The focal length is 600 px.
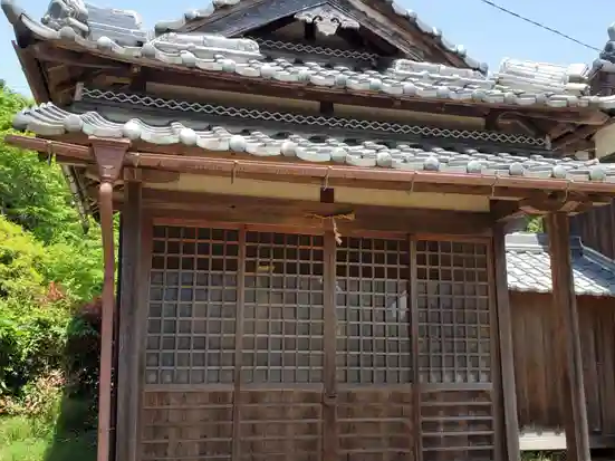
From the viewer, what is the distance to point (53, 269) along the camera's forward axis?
1765cm

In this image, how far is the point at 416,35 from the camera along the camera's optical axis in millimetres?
7789

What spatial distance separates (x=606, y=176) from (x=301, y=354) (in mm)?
3659

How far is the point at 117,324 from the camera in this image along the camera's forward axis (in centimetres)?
668

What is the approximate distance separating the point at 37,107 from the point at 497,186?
4337 mm

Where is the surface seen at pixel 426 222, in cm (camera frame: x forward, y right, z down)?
(717, 143, -9)

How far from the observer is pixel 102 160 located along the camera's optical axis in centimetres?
470

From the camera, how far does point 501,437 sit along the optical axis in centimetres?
711

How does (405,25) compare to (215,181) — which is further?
(405,25)

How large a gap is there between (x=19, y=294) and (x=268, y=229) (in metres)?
11.6

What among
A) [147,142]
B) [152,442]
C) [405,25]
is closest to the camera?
[147,142]

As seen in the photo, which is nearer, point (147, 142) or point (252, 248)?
point (147, 142)

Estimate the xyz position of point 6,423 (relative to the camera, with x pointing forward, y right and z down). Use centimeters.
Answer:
(1027, -518, 332)

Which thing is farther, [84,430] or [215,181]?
[84,430]

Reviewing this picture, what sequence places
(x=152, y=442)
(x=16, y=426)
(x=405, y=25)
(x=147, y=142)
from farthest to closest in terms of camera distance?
1. (x=16, y=426)
2. (x=405, y=25)
3. (x=152, y=442)
4. (x=147, y=142)

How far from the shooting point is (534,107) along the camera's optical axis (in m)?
7.01

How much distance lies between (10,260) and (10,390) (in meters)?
6.59

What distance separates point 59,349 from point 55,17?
7926 mm

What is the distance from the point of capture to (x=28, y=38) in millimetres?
5553

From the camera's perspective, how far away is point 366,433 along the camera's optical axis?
6778 millimetres

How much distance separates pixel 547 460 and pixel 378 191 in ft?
22.0

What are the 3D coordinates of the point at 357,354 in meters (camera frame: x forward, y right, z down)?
(6.95, 0.58, 1.44)

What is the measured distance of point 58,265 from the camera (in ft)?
58.0
